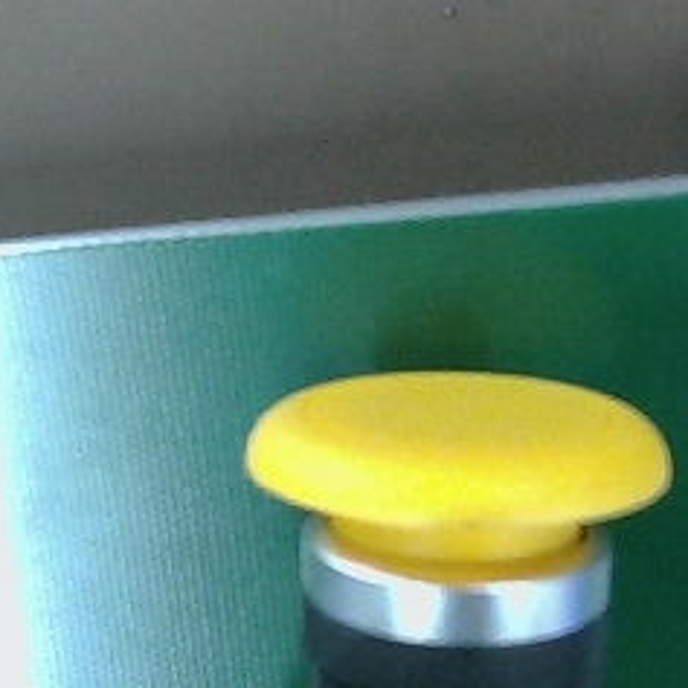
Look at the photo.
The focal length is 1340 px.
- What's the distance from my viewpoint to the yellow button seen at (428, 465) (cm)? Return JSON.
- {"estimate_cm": 13.2}
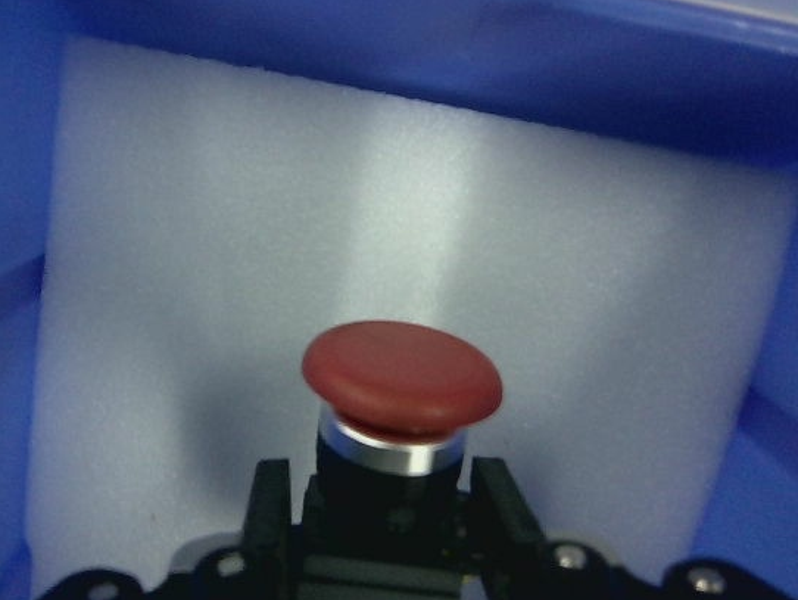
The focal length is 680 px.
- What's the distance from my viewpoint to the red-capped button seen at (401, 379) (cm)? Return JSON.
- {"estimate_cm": 14.0}
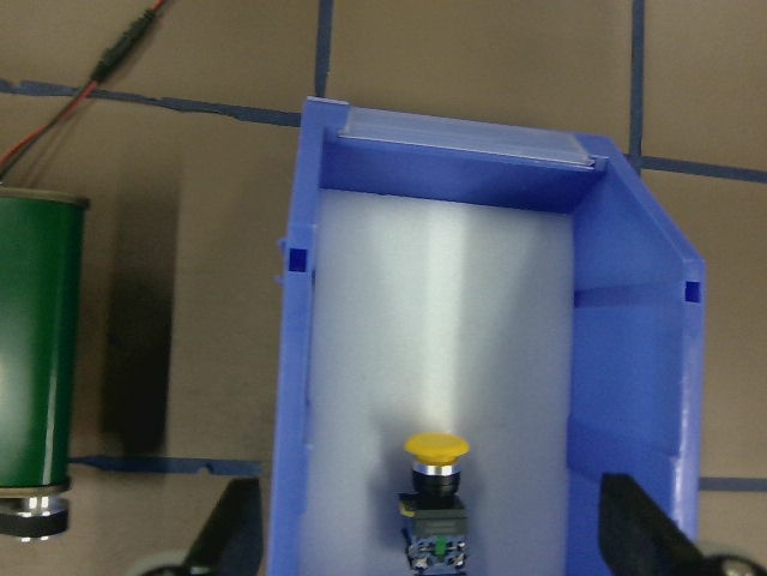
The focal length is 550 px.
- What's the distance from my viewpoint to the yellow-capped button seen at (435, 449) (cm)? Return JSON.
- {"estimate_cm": 36.0}
